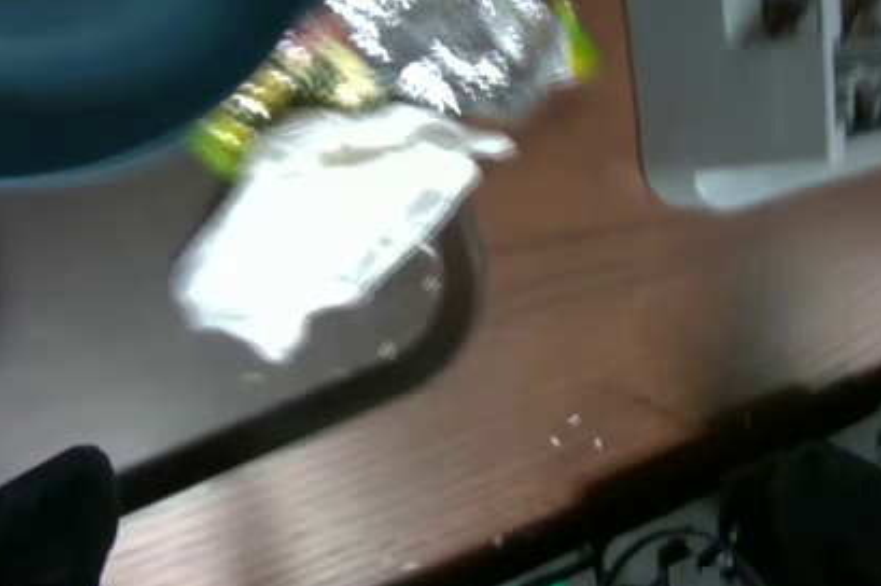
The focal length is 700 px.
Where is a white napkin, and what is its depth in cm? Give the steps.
Pixel: (354, 186)
Edge pixels: (204, 329), (424, 109)
Size in the image = sqrt((424 - 204)**2 + (329 - 109)**2) = 311 px
True size ~ 11.9 cm
Depth = focal length * true size / size in the image = 700 * 11.9 / 311 = 26.8 cm
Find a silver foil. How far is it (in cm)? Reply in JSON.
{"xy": [455, 29], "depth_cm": 25.9}
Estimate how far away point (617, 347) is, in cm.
34.9
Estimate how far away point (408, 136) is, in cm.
27.0
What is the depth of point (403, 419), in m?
0.308
